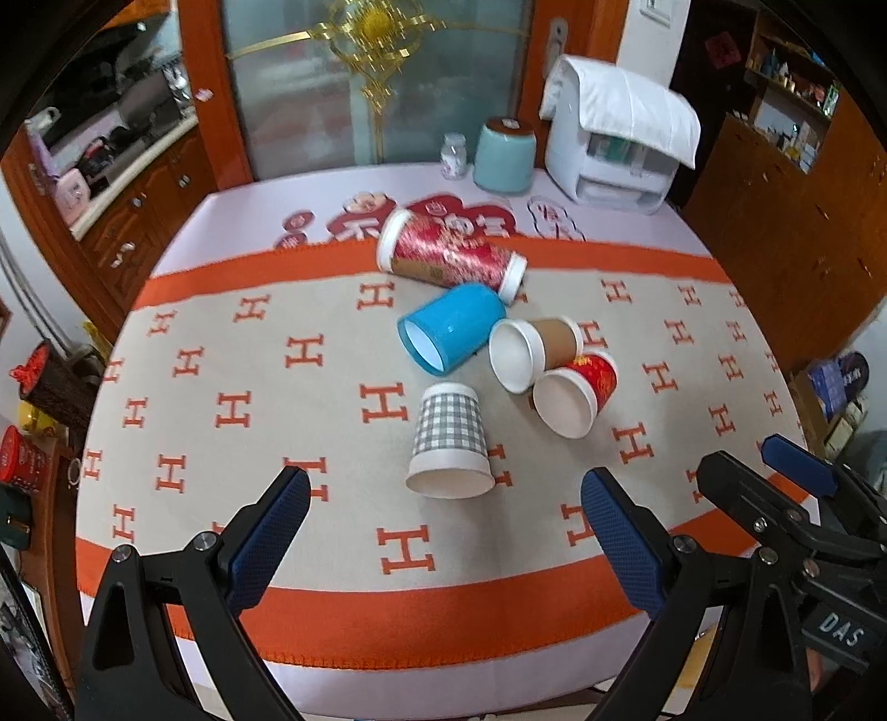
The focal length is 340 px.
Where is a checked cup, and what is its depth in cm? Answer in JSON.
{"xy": [450, 446], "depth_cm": 26.1}
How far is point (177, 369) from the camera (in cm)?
35.5
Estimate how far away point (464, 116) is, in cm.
59.6
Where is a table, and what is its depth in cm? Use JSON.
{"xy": [332, 637], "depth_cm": 22.7}
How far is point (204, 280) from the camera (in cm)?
43.9
